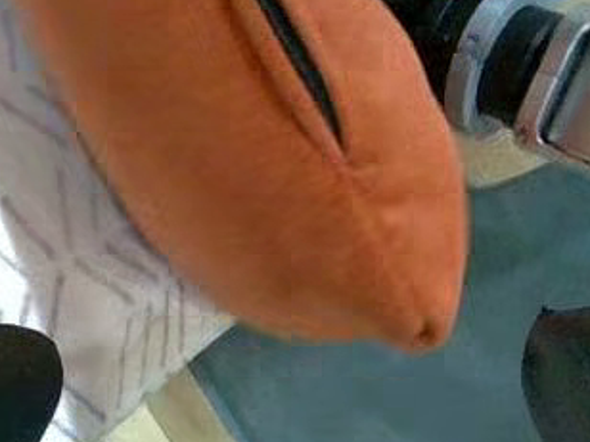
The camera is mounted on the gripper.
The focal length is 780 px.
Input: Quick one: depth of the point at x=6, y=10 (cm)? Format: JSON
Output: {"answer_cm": 31.7}
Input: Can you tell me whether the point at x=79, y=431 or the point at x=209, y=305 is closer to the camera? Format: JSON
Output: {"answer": "point at x=79, y=431"}
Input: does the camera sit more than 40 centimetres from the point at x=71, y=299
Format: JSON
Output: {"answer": false}
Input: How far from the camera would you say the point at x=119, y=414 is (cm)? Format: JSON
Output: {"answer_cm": 29.9}
